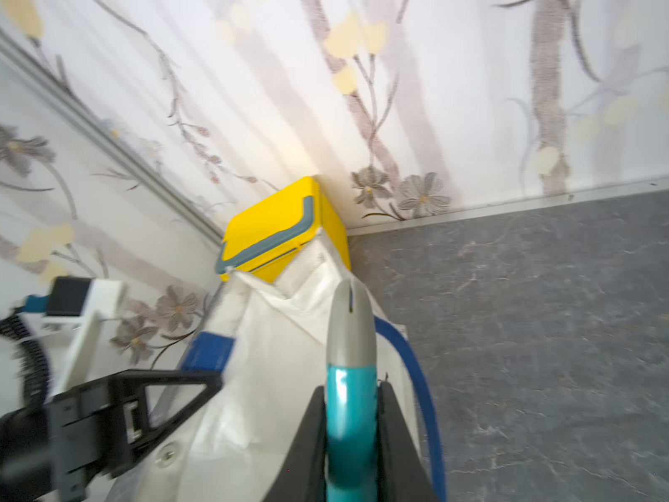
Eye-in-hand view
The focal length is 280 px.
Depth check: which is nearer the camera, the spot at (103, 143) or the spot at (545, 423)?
The spot at (545, 423).
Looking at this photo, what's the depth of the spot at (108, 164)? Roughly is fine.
648 millimeters.
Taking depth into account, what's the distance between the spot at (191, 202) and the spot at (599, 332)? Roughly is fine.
847 millimeters.
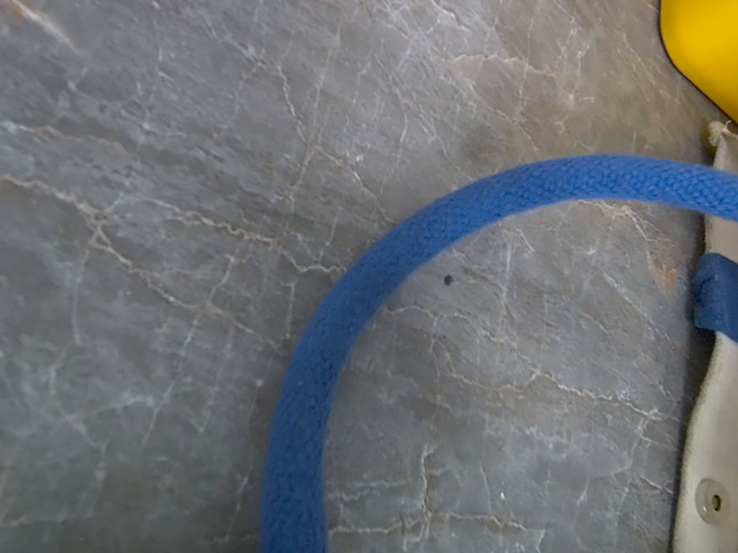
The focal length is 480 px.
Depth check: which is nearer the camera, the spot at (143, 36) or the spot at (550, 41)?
The spot at (143, 36).
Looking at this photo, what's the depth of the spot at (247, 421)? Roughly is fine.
105 millimeters.
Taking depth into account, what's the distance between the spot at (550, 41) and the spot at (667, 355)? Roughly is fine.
116 millimeters.
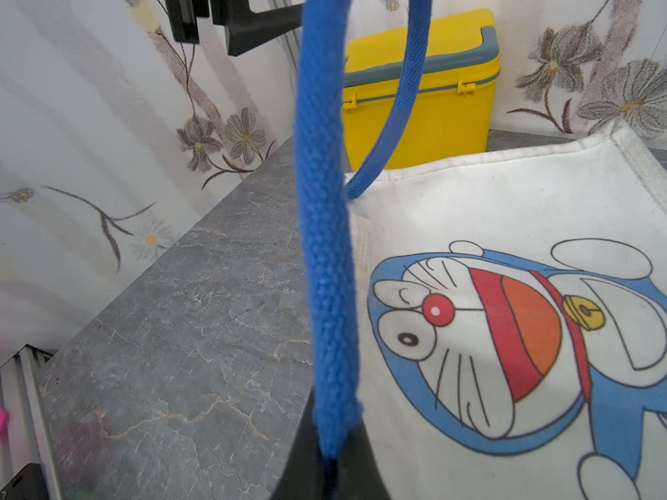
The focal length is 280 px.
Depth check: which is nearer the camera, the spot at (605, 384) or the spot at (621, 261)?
The spot at (605, 384).
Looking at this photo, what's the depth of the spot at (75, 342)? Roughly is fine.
444 millimeters.
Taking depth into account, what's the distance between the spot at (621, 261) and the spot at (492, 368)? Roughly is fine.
99 millimeters.
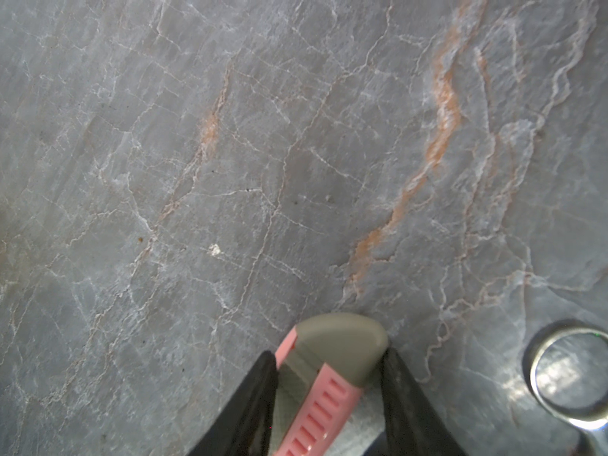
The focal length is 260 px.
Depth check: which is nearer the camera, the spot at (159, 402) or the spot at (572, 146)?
The spot at (572, 146).
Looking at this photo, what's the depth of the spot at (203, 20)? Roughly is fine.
145 millimeters.
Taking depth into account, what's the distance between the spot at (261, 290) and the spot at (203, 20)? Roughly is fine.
142 millimeters.
